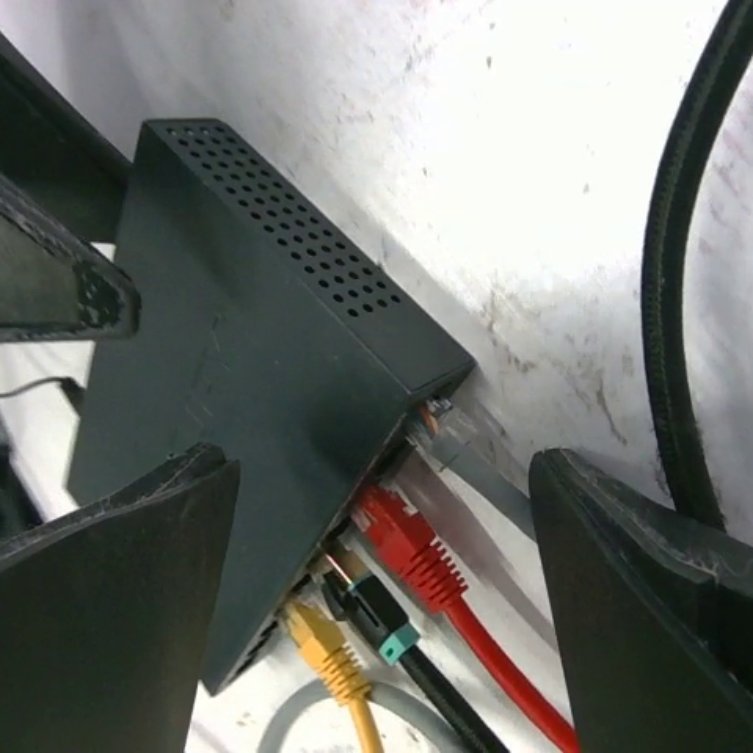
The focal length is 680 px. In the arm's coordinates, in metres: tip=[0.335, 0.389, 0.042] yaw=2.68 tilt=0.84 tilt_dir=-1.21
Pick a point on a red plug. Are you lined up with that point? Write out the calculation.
Red plug: pixel (396, 529)
Spot straight below the gripper: (379, 458)
Error right in the picture ≈ -0.001 m
Error up in the picture ≈ -0.022 m
Picture right, in the arm's axes = (cos(yaw), sin(yaw)) = (cos(2.68), sin(2.68)) = (-0.895, 0.445)
Picture up, in the arm's axes = (-sin(yaw), cos(yaw)) = (-0.445, -0.895)
Move = error right * picture right + error up * picture up = -0.001 * (-0.895, 0.445) + (-0.022) * (-0.445, -0.895) = (0.011, 0.019) m
Goal = tip + move = (0.335, 0.389) + (0.011, 0.019) = (0.346, 0.408) m
Length of the move = sqrt(0.011^2 + 0.019^2) = 0.022 m
Lined up (within 0.02 m)? 0.022 >= 0.02, so no
